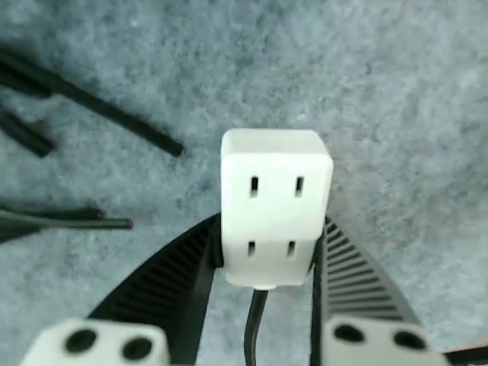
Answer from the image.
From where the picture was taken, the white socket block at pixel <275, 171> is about 9.8 cm away.
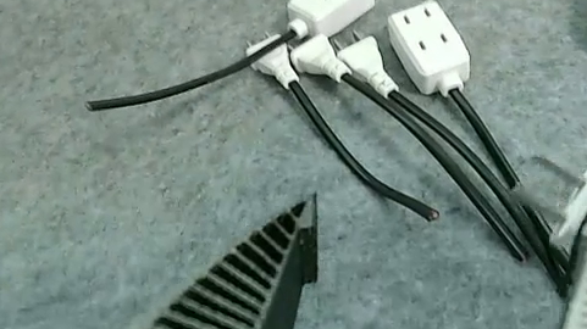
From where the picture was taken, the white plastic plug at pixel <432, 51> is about 28.0 cm away.
